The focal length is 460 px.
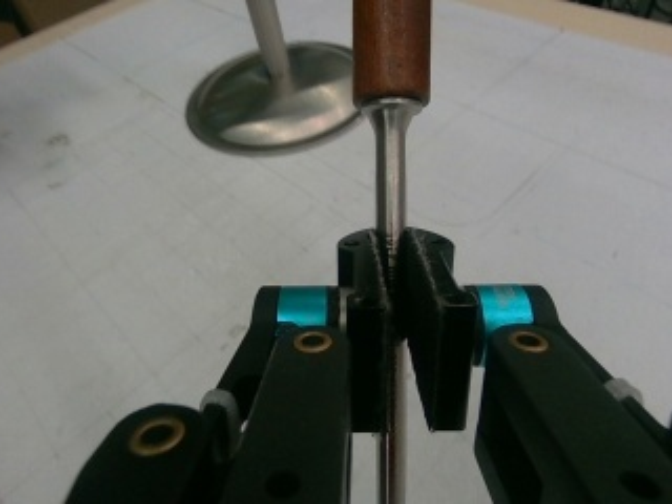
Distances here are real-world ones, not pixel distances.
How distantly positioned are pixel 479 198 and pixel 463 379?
7.53 inches

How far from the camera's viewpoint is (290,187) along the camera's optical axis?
0.28 meters

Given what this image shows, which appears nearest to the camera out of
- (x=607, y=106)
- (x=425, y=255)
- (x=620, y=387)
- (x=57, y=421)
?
(x=620, y=387)

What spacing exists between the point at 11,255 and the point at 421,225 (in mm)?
241

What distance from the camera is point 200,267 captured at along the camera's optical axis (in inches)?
9.75

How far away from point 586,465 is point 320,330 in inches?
1.55

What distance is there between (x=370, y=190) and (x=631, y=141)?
158 millimetres

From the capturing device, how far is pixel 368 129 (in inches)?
12.07

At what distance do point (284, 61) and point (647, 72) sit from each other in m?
0.25

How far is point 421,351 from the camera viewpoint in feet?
0.29

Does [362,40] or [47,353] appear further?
[47,353]

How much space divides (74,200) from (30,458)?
0.17m

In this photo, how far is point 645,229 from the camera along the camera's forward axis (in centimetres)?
22.6

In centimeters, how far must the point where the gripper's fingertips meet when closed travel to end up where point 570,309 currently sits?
13.4

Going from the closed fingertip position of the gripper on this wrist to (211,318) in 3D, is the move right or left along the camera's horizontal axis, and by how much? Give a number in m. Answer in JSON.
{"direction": "left", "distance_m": 0.072}

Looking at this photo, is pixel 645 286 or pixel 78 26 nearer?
pixel 645 286

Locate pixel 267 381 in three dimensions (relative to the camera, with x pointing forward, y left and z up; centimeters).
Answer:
(6.1, 0.9, -1.7)

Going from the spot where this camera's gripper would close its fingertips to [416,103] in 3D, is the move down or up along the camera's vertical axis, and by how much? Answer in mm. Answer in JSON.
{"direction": "up", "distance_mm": 41}

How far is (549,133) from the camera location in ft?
0.92

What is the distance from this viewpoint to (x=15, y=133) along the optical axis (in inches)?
14.16

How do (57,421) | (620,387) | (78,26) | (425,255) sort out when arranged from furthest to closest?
1. (78,26)
2. (57,421)
3. (425,255)
4. (620,387)

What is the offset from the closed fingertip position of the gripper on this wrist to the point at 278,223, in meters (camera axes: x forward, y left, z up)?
(0.149, 0.044, 0.023)

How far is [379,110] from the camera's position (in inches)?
4.29

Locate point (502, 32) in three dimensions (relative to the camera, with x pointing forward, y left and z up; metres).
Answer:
(0.365, -0.135, 0.178)

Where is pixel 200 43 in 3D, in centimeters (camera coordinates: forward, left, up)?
(42.1, 12.5, 19.3)

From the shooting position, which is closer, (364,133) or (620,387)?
(620,387)

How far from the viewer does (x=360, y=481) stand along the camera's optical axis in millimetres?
171
